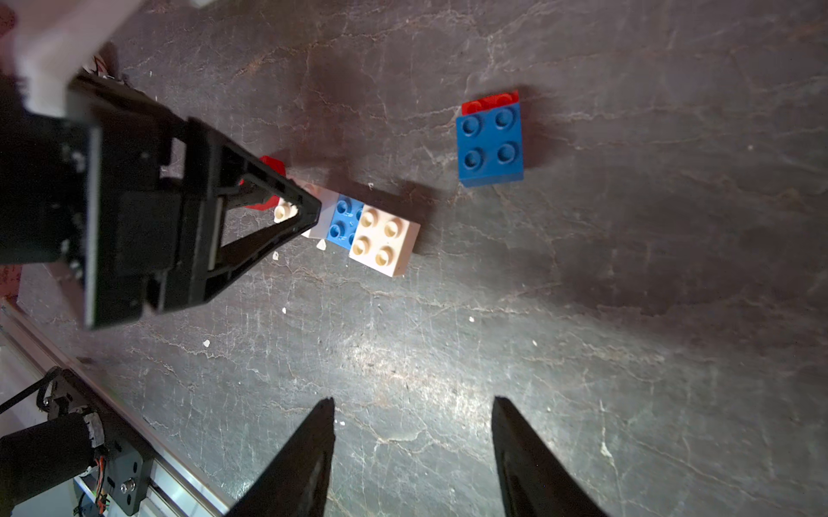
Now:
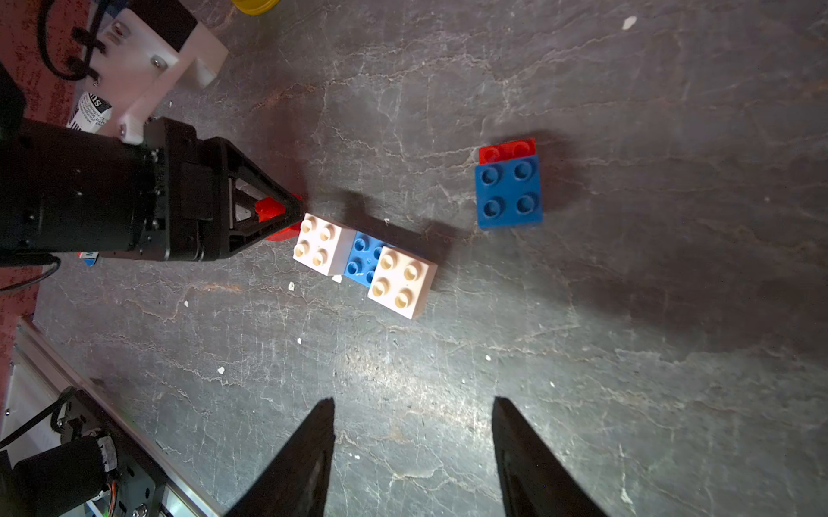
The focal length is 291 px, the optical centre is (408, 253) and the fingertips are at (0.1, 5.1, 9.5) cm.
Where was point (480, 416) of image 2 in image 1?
[463, 378]
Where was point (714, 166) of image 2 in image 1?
[698, 116]
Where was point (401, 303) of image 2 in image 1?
[381, 261]
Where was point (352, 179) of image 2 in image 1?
[335, 144]
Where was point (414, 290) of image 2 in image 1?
[395, 247]
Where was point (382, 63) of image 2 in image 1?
[365, 22]
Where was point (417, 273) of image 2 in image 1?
[397, 230]
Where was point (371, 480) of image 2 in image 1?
[356, 445]
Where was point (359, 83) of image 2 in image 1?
[342, 44]
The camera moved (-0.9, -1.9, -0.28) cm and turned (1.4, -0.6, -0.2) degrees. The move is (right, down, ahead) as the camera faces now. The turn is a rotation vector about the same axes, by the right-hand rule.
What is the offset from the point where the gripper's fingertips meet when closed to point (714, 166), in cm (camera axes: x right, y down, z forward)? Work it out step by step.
In image 1: (698, 116)
Lens distortion: small
Without the rotation = (698, 116) rotated by (-1.4, 0.6, 0.2) degrees = (701, 124)
Parallax in y = 124 - 166 = -42 px
Pixels from centre = 124 - 253 = -129 px
Depth = (focal length × move down - pixels from centre × move ahead) / parallax = (291 × (-1.9) - (-129) × (-0.28)) / (-42) = (-552.9 - 36.12) / (-42) = -589.02 / (-42) = 14.0 cm
Right of the camera ≈ 14.8 cm
Down from the camera ≈ -3.9 cm
From the fingertips = (right, down, depth) - fingertips = (14.8, -3.9, 14.0) - (0.1, 5.1, 9.5) = (14.7, -9.0, 4.5) cm
Between the fingers? no
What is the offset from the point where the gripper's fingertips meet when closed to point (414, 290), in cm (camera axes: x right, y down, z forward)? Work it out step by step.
In image 1: (395, 247)
Lens distortion: small, but non-square pixels can throw off triangulation
Depth by eye ≈ 16.8 cm
Right of the camera = (x - centre x) × depth / focal length = (414 - 408) × 16.8 / 291 = 0.3 cm
Down from the camera = (y - centre y) × depth / focal length = (290 - 253) × 16.8 / 291 = 2.1 cm
From the fingertips = (right, down, depth) - fingertips = (0.3, 2.1, 16.8) - (0.1, 5.1, 9.5) = (0.2, -3.0, 7.3) cm
Between the fingers? no
